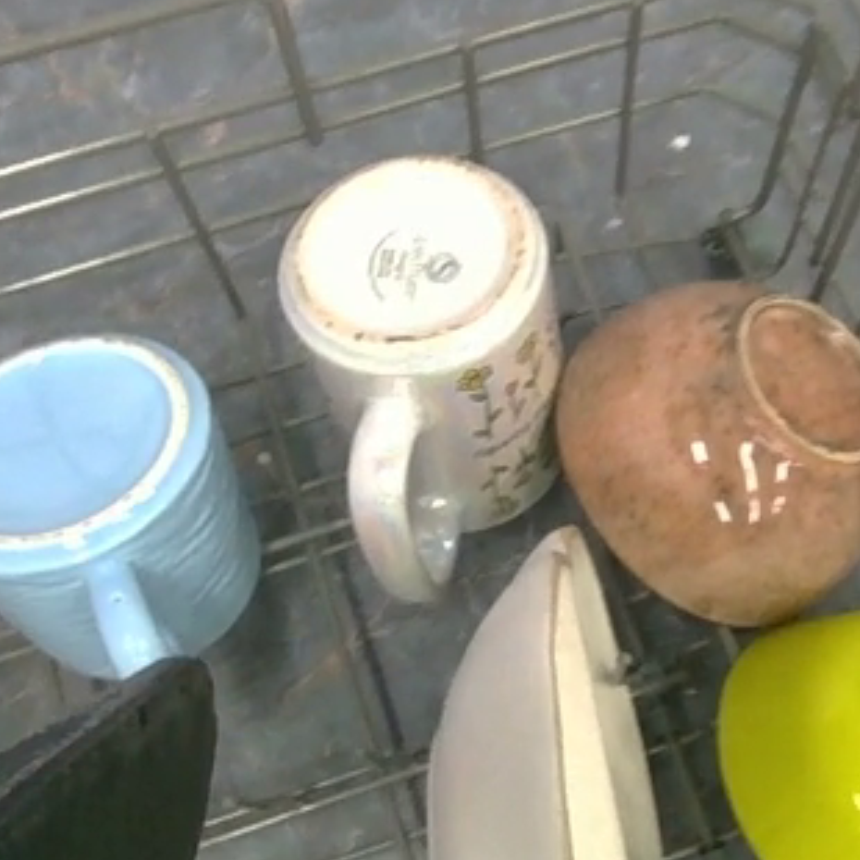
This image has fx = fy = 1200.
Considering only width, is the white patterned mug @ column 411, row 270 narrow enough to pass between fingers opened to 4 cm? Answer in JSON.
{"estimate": false}
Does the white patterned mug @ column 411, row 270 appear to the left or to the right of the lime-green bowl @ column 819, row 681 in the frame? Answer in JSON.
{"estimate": "left"}
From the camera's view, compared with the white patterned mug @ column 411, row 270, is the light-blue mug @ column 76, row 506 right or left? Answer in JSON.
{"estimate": "left"}
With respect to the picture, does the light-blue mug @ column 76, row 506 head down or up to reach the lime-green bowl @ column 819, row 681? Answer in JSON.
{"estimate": "down"}
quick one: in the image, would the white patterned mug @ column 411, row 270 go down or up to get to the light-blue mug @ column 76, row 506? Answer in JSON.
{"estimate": "down"}
